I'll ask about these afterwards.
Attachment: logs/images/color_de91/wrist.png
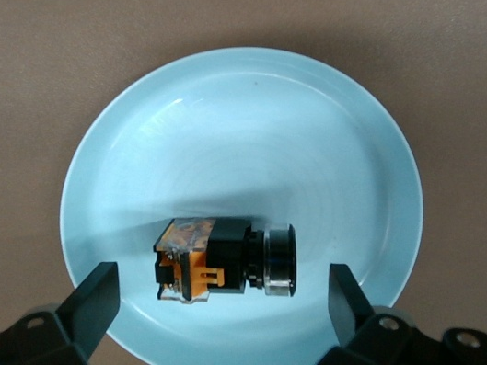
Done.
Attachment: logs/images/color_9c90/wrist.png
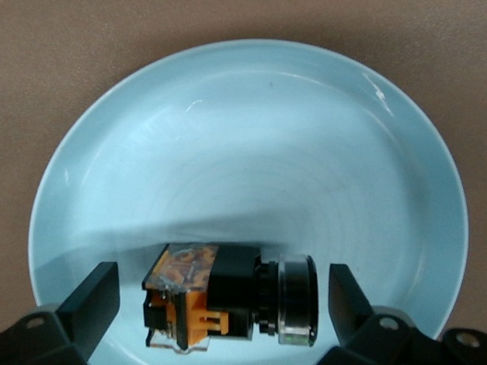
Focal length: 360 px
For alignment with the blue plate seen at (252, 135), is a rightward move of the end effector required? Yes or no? Yes.
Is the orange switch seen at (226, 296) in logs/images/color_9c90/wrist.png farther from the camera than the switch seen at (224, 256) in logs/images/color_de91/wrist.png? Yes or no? No.
